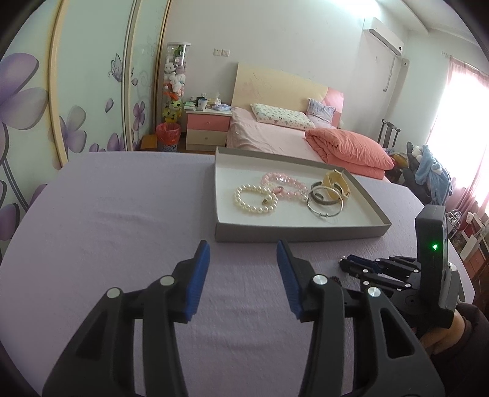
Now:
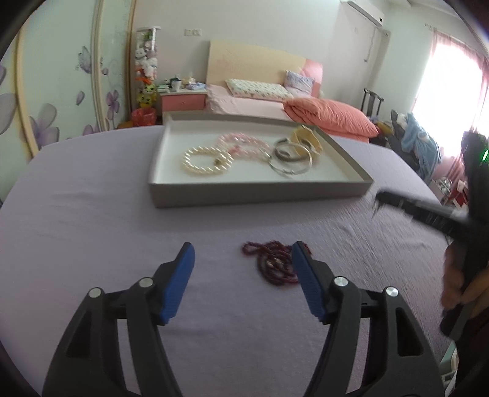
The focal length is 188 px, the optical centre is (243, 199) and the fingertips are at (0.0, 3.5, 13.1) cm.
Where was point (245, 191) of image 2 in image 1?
[294, 233]
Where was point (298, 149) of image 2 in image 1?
[330, 192]
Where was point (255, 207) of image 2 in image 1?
[298, 246]
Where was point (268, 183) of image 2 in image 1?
[310, 227]
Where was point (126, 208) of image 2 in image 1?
[185, 239]
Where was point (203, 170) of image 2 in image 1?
[254, 209]
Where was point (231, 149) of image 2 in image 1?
[276, 189]
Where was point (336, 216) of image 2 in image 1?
[360, 254]
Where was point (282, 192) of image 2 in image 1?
[320, 234]
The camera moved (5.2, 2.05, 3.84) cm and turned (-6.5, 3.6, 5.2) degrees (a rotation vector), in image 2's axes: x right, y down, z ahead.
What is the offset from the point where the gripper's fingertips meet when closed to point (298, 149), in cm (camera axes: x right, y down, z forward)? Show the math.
Match in image 1: (330, 192)
Lens distortion: too large to triangulate
Depth ≈ 33.0 cm
Right of the camera ≈ 10.2 cm
Down from the camera ≈ -9.3 cm
Offset = (right, down, depth) − fingertips = (10.2, -9.3, 33.0) − (0.0, 3.5, 13.1) = (10.2, -12.8, 19.9) cm
Would the fingertips close on that exact spot? no
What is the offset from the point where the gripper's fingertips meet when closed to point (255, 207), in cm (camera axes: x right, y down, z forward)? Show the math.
Match in image 1: (298, 246)
Lens distortion: too large to triangulate
Depth ≈ 22.0 cm
Right of the camera = (x − centre x) × depth ÷ focal length = (255 − 243) × 22.0 ÷ 188 = 1.4 cm
Down from the camera = (y − centre y) × depth ÷ focal length = (207 − 199) × 22.0 ÷ 188 = 0.9 cm
Offset = (right, down, depth) − fingertips = (1.4, 0.9, 22.0) − (0.0, 3.5, 13.1) = (1.4, -2.6, 8.9) cm
Would the fingertips close on that exact spot? no
